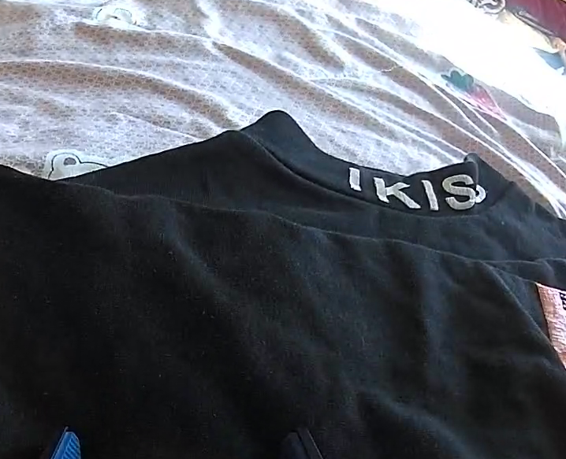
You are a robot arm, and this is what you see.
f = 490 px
**Question:** camera to the black sweater at (217, 312) distance pls
No need to be exact.
**Answer:** 13 cm or so.

**Question:** how much behind pixel (165, 327) is the bed at (98, 60)
No need to be exact.
**Answer:** It's 15 cm deeper.

**Question:** Is the camera closer to pixel (92, 238) than to pixel (332, 22)? (Y/N)
**Answer:** Y.

**Question:** Does pixel (74, 185) sit beyond the 7 cm mark from the camera? (Y/N)
**Answer:** Y.

**Question:** what is distance of pixel (564, 139) to the camera
No need to be exact.
**Answer:** Maybe 40 cm.

**Question:** From the camera's point of view, is pixel (441, 77) or pixel (197, 456) farther away?
**Answer:** Pixel (441, 77) is more distant.

